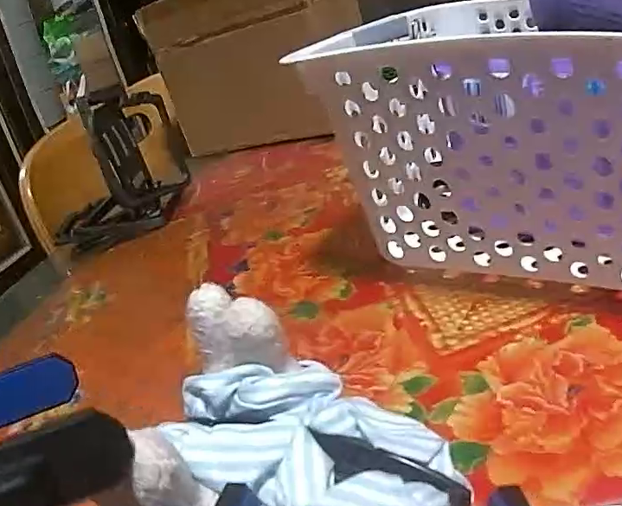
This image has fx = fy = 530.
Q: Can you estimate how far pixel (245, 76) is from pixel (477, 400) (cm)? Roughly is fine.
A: 45 cm
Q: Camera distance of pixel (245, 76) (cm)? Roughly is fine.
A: 54 cm
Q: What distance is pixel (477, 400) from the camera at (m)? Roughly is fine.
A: 0.19 m
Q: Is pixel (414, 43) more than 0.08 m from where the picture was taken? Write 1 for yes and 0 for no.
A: 1
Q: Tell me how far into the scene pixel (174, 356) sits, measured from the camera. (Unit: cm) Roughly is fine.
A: 28 cm
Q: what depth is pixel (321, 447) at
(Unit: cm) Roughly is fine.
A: 14 cm
